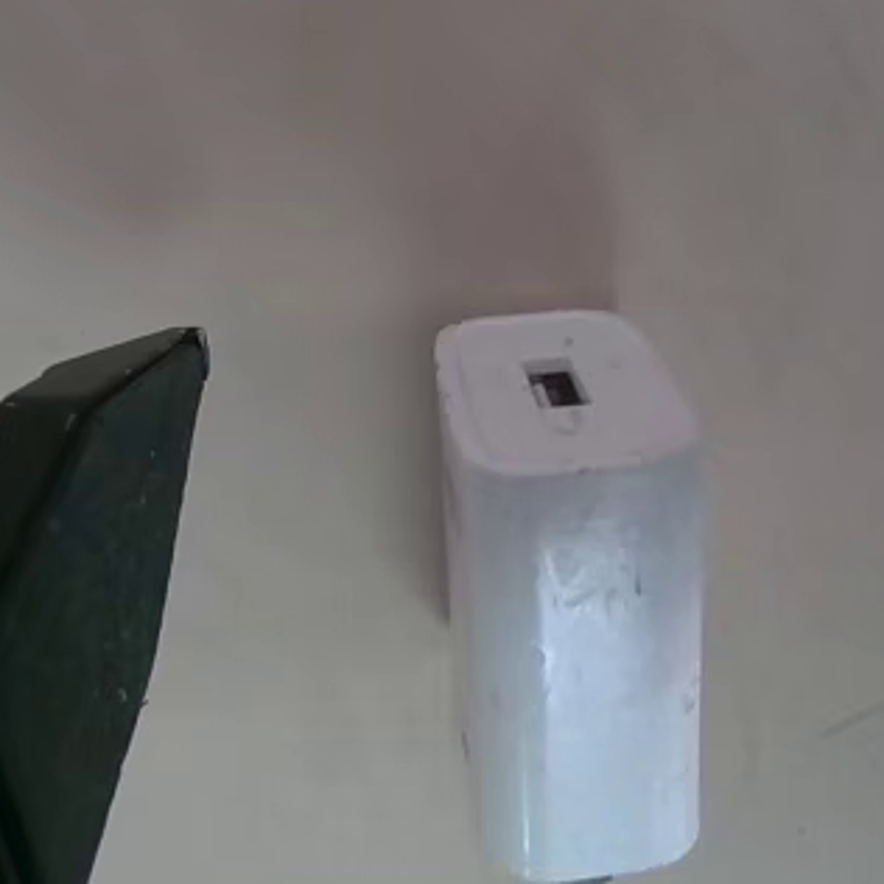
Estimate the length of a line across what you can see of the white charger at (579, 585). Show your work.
Real size ~ 6.1 cm
Opposite edges: (564, 310), (596, 880)
Size in pixels = sqrt((596 - 564)**2 + (880 - 310)**2) = 571 px
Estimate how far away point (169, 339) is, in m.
0.095
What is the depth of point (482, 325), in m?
0.125
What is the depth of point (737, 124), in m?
0.128
